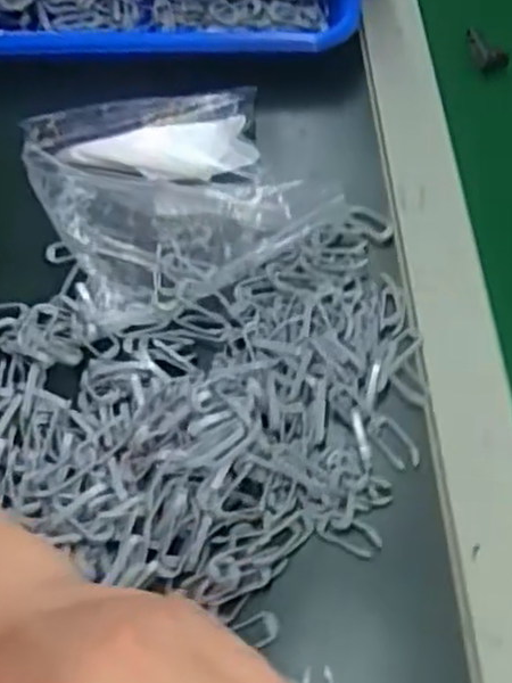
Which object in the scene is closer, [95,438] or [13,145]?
[95,438]

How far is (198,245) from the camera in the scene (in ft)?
1.457

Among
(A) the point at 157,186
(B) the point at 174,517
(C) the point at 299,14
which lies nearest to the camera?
(B) the point at 174,517

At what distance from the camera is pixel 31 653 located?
0.271 metres

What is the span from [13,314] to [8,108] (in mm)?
192

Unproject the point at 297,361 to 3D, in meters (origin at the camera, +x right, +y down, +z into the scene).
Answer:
(0.022, 0.009, 0.399)

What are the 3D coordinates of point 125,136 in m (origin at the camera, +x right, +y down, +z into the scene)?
(-0.074, -0.120, 0.475)

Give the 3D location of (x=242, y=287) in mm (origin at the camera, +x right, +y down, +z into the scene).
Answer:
(-6, -30, 438)

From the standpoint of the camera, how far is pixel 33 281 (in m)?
0.511

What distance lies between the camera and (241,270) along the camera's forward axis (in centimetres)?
43.7

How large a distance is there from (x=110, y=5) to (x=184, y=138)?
145mm

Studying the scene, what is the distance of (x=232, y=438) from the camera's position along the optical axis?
364mm

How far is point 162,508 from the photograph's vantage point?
1.206ft

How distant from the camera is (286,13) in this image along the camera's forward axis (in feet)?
1.678

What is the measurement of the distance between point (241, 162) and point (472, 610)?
0.275 meters

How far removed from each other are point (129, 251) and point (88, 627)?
0.730ft

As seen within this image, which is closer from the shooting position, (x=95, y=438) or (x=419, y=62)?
(x=95, y=438)

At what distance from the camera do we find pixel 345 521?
0.372 meters

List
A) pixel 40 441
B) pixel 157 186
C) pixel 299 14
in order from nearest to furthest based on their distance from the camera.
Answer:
pixel 40 441
pixel 157 186
pixel 299 14

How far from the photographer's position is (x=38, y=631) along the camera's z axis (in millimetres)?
280

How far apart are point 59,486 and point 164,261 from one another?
0.427ft

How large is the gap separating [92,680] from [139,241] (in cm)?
24.9

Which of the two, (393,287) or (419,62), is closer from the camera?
(393,287)
